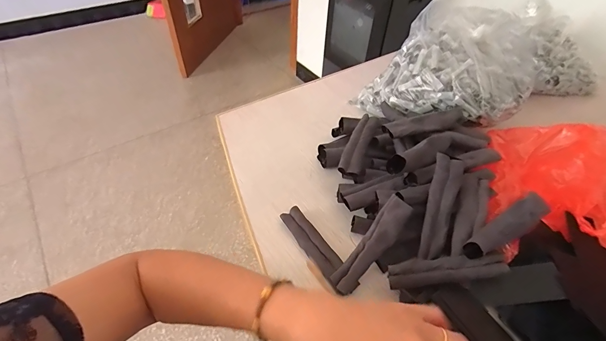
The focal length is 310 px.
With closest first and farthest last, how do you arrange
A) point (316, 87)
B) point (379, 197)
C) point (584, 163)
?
point (379, 197), point (584, 163), point (316, 87)

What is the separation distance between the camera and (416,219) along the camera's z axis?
0.451m

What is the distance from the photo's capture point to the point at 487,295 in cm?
42.0

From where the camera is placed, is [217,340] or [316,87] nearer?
[316,87]

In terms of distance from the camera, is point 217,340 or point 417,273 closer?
point 417,273

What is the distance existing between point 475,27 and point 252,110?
0.477 metres

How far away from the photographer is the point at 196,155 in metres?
1.734

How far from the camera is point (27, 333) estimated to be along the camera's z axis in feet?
0.716

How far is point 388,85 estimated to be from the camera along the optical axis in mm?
664

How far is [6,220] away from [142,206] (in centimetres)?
51.9

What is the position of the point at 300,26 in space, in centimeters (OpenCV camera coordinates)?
(-1.6, -95.9, 209.5)

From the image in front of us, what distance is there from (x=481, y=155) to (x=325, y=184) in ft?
0.831

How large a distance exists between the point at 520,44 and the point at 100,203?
171.1cm

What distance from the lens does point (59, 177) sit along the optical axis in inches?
62.75

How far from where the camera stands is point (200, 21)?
242.4 cm

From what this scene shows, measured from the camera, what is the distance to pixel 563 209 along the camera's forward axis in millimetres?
505

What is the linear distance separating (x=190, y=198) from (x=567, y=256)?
1.409 meters

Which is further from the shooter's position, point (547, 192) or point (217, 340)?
point (217, 340)

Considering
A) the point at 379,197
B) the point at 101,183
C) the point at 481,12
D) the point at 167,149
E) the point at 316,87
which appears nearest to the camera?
the point at 379,197

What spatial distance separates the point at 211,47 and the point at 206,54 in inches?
4.06

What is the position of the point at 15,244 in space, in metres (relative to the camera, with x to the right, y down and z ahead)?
(-1.123, 0.290, 1.230)

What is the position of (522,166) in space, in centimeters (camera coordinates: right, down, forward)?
(37.2, -0.7, 53.3)

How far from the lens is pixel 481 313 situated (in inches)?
16.32
